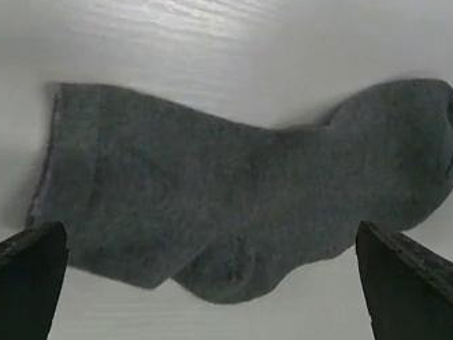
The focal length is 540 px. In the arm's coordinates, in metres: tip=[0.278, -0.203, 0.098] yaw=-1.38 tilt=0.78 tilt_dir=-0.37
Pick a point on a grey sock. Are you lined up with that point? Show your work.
Grey sock: pixel (164, 189)
Going straight down, the gripper lands at: (119, 166)
Offset right in the image ~ 0.020 m
Offset up in the image ~ -0.013 m
Image right, in the arm's axes = (cos(yaw), sin(yaw)) = (cos(-1.38), sin(-1.38)) = (0.190, -0.982)
Image up, in the arm's axes = (-sin(yaw), cos(yaw)) = (0.982, 0.190)
Move = offset right * image right + offset up * image up = 0.020 * (0.190, -0.982) + (-0.013) * (0.982, 0.190) = (-0.009, -0.022) m
Goal = tip + move = (0.278, -0.203) + (-0.009, -0.022) = (0.269, -0.225) m
Length of the move = sqrt((-0.009)**2 + (-0.022)**2) = 0.024 m
Lined up (within 0.02 m)? 0.024 >= 0.02, so no
